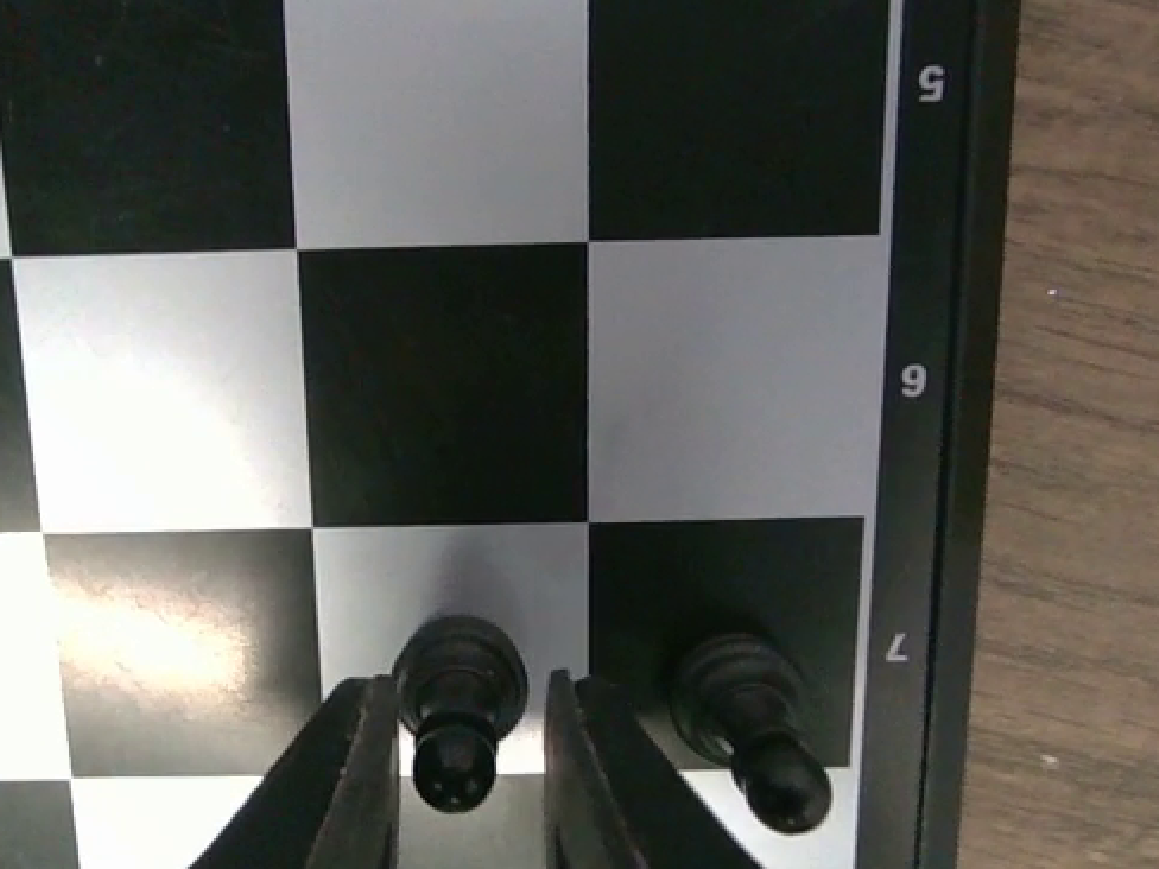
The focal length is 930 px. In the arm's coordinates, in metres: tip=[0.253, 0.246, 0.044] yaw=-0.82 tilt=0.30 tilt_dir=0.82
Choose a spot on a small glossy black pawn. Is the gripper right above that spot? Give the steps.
Small glossy black pawn: at (459, 665)
Where the gripper would land: (469, 733)
Error right in the picture ≈ -0.001 m
Error up in the picture ≈ 0.005 m
Picture right, in the arm's axes = (cos(yaw), sin(yaw)) = (cos(-0.82), sin(-0.82)) = (0.682, -0.731)
Picture up, in the arm's axes = (-sin(yaw), cos(yaw)) = (0.731, 0.682)
Move = error right × picture right + error up × picture up = -0.001 × (0.682, -0.731) + 0.005 × (0.731, 0.682) = (0.003, 0.004) m
Target = tip + move = (0.253, 0.246) + (0.003, 0.004) = (0.256, 0.250) m
Length of the move = √(0.003² + 0.004²) = 0.005 m
Lined up (within 0.02 m)? 0.005 < 0.02, so yes
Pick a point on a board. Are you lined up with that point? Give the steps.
Board: at (435, 138)
Where the gripper would land: (469, 733)
Error right in the picture ≈ -0.004 m
Error up in the picture ≈ 0.061 m
Picture right, in the arm's axes = (cos(yaw), sin(yaw)) = (cos(-0.82), sin(-0.82)) = (0.682, -0.731)
Picture up, in the arm's axes = (-sin(yaw), cos(yaw)) = (0.731, 0.682)
Move = error right × picture right + error up × picture up = -0.004 × (0.682, -0.731) + 0.061 × (0.731, 0.682) = (0.042, 0.045) m
Target = tip + move = (0.253, 0.246) + (0.042, 0.045) = (0.295, 0.291) m
Length of the move = √(0.042² + 0.045²) = 0.062 m
Lined up (within 0.02 m)? 0.062 ≥ 0.02, so no
